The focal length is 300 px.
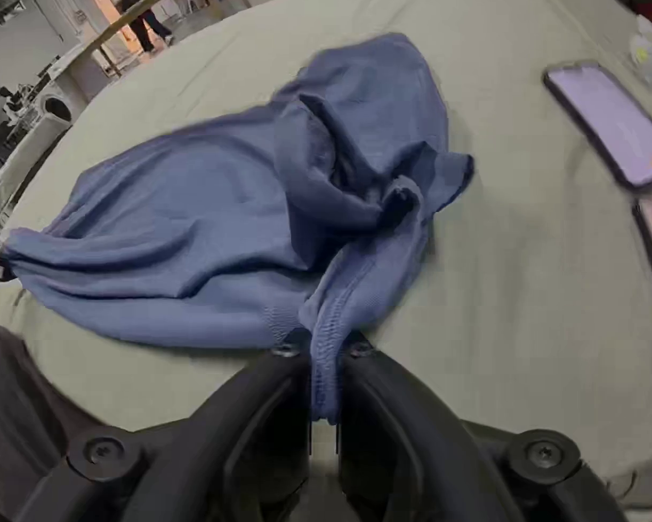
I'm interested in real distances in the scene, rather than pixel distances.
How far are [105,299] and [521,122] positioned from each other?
428 mm

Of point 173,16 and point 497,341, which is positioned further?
point 173,16

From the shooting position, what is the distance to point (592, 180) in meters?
0.158

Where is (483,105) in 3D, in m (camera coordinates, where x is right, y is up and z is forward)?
(0.144, 0.133, 0.222)

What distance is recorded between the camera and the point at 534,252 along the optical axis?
159 mm

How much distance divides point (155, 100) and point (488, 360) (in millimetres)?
740

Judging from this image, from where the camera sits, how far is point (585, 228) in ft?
0.491

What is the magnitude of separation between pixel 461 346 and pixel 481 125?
179mm

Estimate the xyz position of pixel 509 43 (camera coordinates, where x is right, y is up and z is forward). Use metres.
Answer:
(0.223, 0.245, 0.249)

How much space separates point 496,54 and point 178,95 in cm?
56.0

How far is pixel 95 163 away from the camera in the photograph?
0.488m

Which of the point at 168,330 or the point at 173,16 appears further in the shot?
the point at 173,16

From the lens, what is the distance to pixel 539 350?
0.136m

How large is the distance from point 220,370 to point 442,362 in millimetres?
143

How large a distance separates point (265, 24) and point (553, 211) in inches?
28.62

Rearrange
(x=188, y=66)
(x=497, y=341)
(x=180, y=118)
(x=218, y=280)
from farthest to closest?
(x=188, y=66) > (x=180, y=118) > (x=218, y=280) > (x=497, y=341)

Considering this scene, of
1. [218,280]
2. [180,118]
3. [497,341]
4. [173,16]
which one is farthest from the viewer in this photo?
[173,16]

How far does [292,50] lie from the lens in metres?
0.405

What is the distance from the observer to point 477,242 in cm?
17.6

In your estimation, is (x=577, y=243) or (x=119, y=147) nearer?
(x=577, y=243)

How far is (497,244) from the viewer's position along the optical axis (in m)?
0.171

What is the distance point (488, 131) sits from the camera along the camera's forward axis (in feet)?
0.686

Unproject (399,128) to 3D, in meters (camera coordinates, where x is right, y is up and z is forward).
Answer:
(0.056, 0.098, 0.207)
